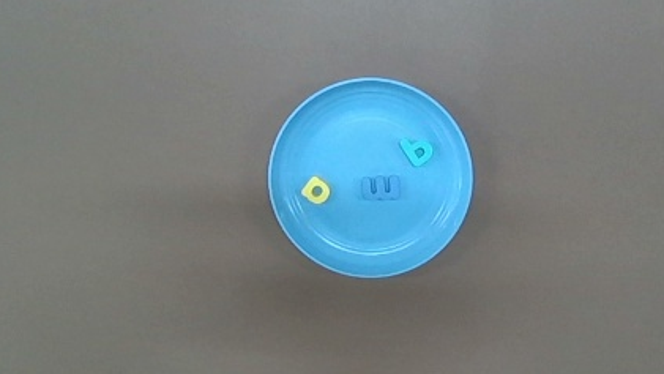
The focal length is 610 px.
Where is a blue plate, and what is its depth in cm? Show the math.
Pixel: (369, 179)
Endpoints: (268, 177), (472, 177)
Size in pixels = 472 - 268 = 204 px
Real size ≈ 19.8 cm
Depth = focal length × real size / size in pixels = 610 × 19.8 / 204 = 59.2 cm
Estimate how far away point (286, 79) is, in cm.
60.2
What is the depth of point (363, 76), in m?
0.601
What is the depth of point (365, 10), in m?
0.588
